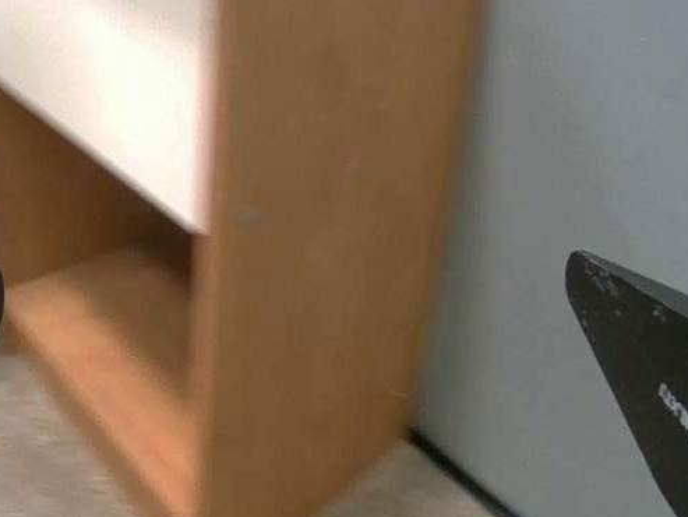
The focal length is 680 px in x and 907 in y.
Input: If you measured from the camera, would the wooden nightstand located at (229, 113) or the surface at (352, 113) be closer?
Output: wooden nightstand located at (229, 113)
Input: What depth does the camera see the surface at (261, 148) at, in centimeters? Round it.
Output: 40
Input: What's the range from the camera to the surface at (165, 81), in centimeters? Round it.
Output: 39
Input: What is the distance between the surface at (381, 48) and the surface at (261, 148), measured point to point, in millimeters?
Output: 110
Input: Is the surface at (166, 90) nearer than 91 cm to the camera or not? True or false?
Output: True.
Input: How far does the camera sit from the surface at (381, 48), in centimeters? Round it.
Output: 46
